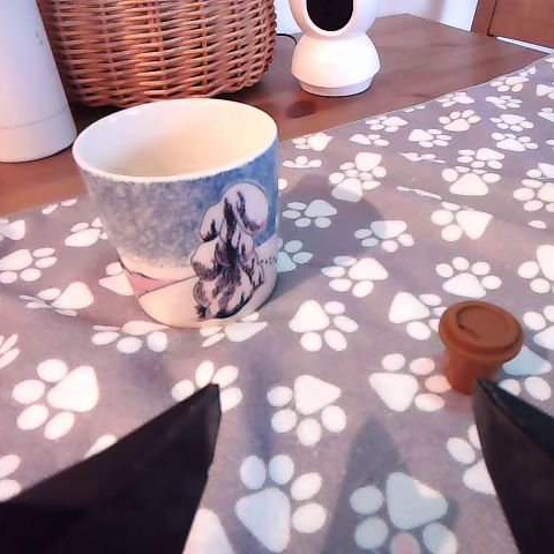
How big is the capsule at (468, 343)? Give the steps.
Real span ≈ 3.1 cm
Endpoints: (445, 365), (506, 310)
Span in pixels = √((506 − 445)² + (365 − 310)²) = 82 px
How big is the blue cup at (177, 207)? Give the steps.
Real span ≈ 9.9 cm
Endpoints: (173, 100), (182, 327)
Span in pixels = √((182 − 173)² + (327 − 100)²) = 227 px
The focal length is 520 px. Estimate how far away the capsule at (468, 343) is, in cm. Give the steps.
Distance from the camera = focal length × real span ÷ span in pixels = 520 × 3.1 ÷ 82 = 19.7 cm
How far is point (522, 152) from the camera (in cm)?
36.5
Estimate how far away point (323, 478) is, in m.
0.179
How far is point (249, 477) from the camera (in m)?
0.179
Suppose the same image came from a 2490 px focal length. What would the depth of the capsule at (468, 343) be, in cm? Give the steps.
Distance from the camera = focal length × real span ÷ span in pixels = 2490 × 3.1 ÷ 82 = 94.1 cm
